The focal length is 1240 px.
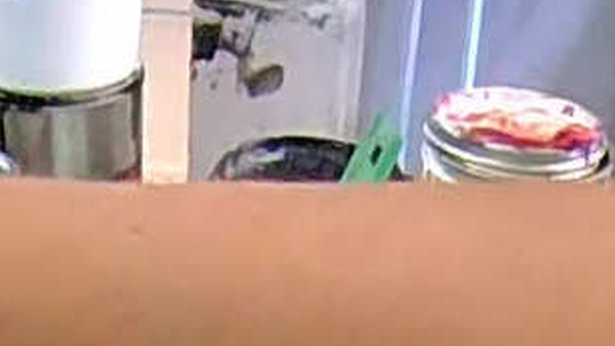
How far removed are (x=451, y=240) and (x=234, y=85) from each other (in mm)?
498

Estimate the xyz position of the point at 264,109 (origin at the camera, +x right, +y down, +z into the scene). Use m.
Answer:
(-0.025, -0.037, 0.728)

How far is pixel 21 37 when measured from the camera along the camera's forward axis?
68.3cm

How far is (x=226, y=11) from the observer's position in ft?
2.30

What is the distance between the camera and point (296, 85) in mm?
723

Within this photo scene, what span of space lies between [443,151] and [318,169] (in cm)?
7.0

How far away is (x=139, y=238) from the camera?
0.20 metres

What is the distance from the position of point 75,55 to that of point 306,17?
13.1cm

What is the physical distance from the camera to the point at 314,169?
2.278ft

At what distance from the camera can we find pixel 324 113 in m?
0.74

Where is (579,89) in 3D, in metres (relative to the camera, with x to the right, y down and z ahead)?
(0.551, -0.169, 2.480)

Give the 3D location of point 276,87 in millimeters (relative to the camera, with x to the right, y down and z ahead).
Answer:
(-18, -50, 723)

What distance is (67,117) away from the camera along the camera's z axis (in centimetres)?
69.1

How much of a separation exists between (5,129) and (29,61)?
0.04m

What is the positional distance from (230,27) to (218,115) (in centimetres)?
5.8

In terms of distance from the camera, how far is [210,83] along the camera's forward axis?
2.384 feet

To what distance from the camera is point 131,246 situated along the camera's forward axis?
20.2cm

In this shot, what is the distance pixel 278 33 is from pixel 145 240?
505mm
